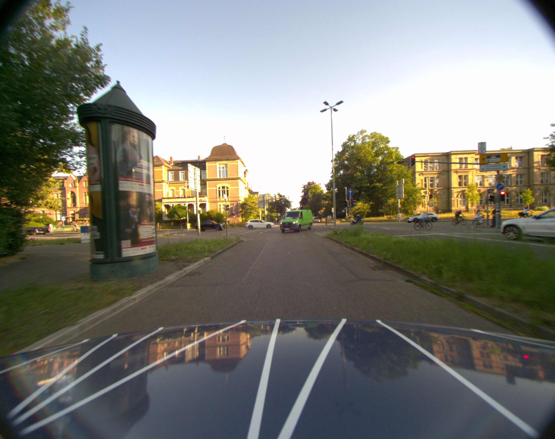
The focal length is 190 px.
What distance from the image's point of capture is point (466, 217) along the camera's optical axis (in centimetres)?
3868

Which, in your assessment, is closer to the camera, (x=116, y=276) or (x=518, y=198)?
(x=116, y=276)

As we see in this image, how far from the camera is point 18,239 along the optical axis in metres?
8.42

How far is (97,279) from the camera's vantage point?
4.72 metres

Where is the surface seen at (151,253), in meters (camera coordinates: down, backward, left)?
(0.92, -5.72, 3.72)

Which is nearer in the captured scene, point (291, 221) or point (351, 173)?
point (291, 221)

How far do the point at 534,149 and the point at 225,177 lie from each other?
2928 inches

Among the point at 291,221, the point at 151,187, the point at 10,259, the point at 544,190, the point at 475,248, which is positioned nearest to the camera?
the point at 475,248

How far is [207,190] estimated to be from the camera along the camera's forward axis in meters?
45.3

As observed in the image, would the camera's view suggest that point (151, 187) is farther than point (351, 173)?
No

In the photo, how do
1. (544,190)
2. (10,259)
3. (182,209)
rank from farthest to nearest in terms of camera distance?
(544,190)
(182,209)
(10,259)

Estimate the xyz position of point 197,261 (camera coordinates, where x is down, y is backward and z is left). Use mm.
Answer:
(1518, -7505, 3111)

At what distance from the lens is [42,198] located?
18398mm

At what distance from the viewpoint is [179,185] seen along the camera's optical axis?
148 feet

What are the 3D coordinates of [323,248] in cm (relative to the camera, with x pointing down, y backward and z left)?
(140, -1021, -234)

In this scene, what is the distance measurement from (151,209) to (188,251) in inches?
138

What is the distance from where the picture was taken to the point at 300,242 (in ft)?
42.9

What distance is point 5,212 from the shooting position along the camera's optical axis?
25.1ft

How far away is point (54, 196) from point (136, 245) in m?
23.3

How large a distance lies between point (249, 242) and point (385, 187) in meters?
47.9

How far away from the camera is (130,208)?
5.10 m

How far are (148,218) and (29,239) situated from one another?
8.33 m

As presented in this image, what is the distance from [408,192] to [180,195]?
172ft
